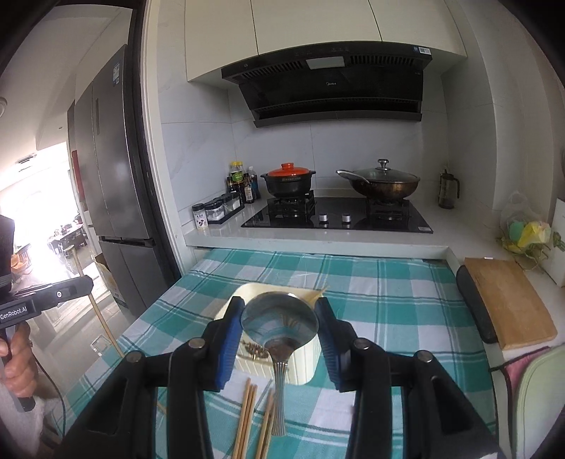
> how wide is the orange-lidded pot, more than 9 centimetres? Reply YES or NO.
YES.
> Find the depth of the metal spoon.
~11.2 centimetres.
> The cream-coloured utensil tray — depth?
~29.5 centimetres.
